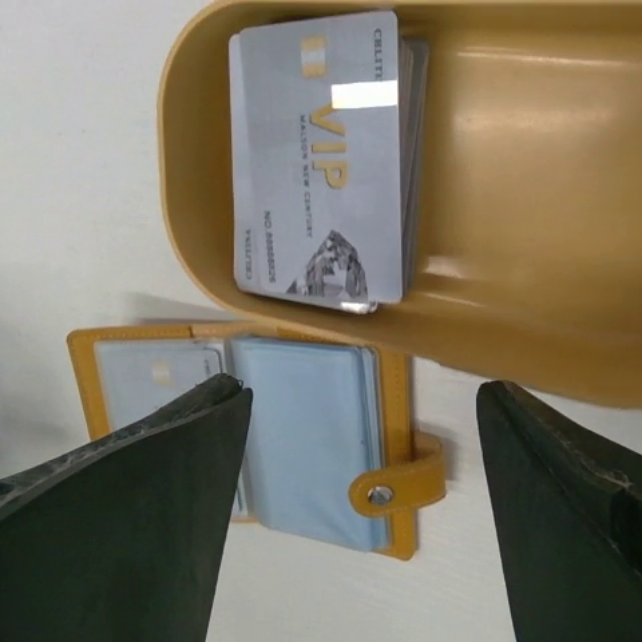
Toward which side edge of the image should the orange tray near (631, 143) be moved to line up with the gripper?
Left.
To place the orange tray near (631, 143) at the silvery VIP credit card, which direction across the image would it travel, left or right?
Left.
